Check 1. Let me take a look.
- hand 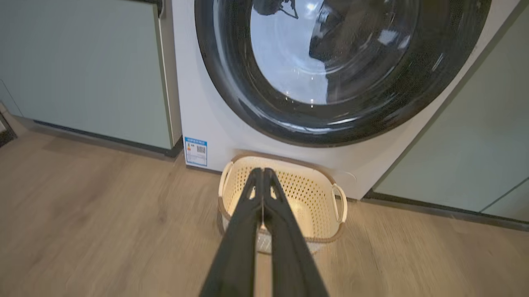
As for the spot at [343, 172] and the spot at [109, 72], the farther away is the spot at [343, 172].
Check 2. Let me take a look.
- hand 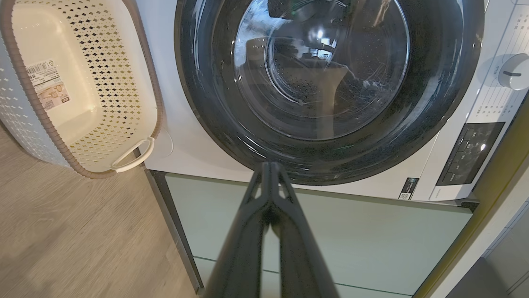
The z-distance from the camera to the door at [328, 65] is 40.8 cm.
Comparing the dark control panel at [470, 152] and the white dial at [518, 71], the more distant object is the dark control panel.
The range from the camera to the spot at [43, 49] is 39.5 cm.
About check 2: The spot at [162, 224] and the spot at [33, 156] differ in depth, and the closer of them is the spot at [33, 156].
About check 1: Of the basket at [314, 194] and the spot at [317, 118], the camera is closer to the spot at [317, 118].
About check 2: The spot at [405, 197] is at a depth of 50.2 cm.
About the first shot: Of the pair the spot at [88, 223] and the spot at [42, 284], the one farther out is the spot at [88, 223].
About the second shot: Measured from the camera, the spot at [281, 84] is 44.7 cm away.
